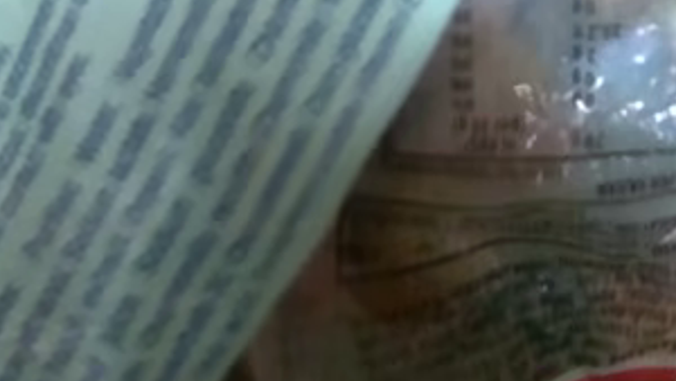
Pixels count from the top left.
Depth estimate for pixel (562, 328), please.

10.1 cm

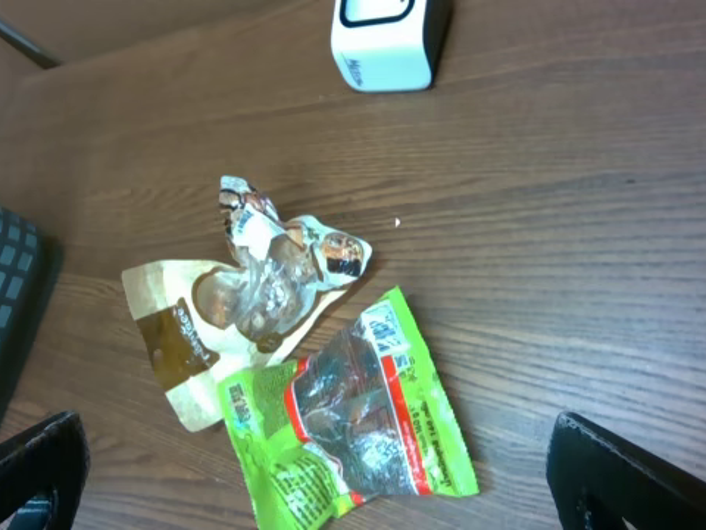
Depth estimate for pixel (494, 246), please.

37.0 cm

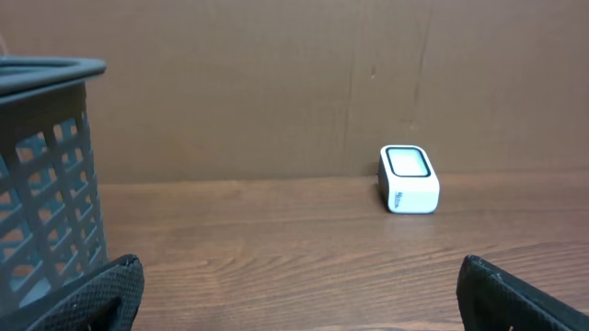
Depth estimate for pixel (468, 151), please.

69.4 cm

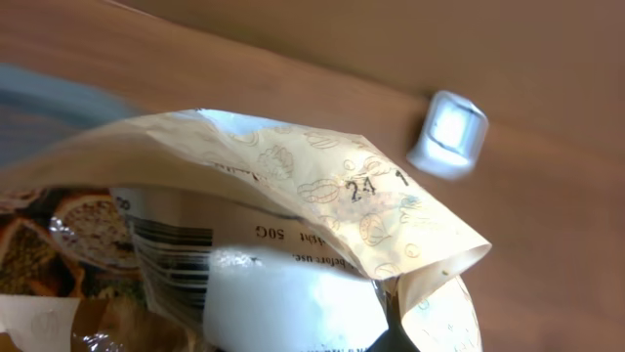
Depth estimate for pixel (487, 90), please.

60.7 cm

